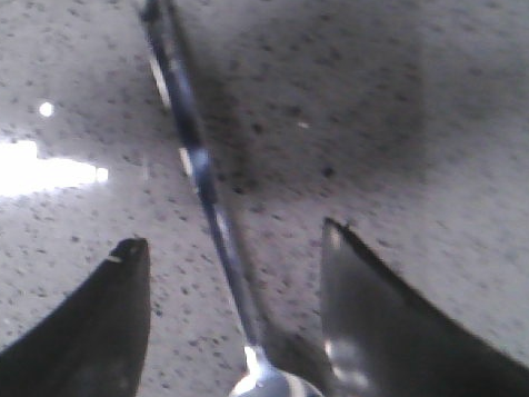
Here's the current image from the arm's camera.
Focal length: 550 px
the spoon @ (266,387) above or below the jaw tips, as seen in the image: below
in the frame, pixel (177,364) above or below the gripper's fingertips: below
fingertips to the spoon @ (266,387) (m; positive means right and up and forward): 0.01, -0.08, 0.05
